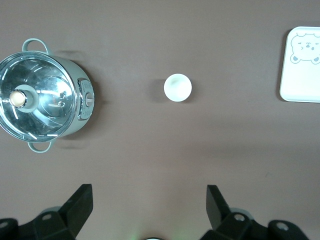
Check whether the distance from the camera to the cream tray seen at (302,70) is below 1500mm. Answer yes or no.
Yes.

i need the depth for point (268,120)
Tell me briefly.
Its depth is about 622mm.

Give the 3D distance separating point (19,84) and the cream tray seen at (302,70). Tell me briefly.
Somewhere around 847mm.

Depth-wise, which is further back, point (26,97) or point (205,45)? Tell me briefly.
It's point (205,45).

Estimate depth: point (39,218). Tell me briefly.
Looks like 104mm.

Which one is more distant from the lens: point (279,215) or point (18,227)? Tell me briefly.
Point (279,215).

Find the depth of point (19,84). Tell me briefly.
About 555mm.

Tell me how far it is between point (268,120) and point (26,97). Tell me briefly.
It comes to 692mm.

